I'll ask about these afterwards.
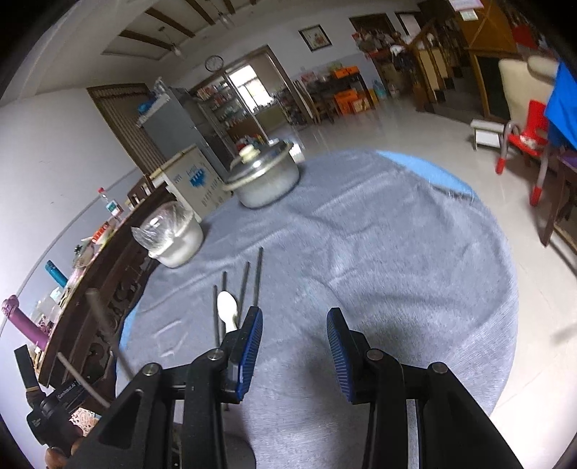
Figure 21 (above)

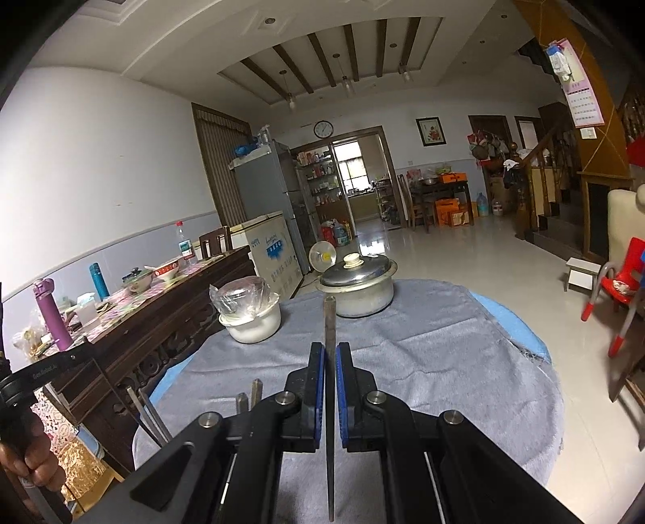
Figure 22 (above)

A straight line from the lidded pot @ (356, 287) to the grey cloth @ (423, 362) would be 23.5 cm long.
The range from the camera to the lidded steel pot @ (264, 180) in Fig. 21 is 49.2 cm.
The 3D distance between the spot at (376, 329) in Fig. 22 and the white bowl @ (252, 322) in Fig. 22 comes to 30.3 cm.
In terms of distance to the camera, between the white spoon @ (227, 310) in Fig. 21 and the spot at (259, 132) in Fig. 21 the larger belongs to the spot at (259, 132) in Fig. 21.
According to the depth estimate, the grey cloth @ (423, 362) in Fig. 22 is 40.2 cm from the camera.
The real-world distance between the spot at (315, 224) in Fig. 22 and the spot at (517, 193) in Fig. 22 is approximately 305.1 cm.
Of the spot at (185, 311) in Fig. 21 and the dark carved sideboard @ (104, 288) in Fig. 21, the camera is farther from the dark carved sideboard @ (104, 288) in Fig. 21.
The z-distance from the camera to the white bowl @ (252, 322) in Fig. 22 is 59.8 cm.
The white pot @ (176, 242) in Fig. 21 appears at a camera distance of 51.2 cm.
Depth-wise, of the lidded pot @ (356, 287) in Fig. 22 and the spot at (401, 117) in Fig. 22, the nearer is the lidded pot @ (356, 287) in Fig. 22.
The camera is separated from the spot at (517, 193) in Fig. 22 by 221.1 cm.
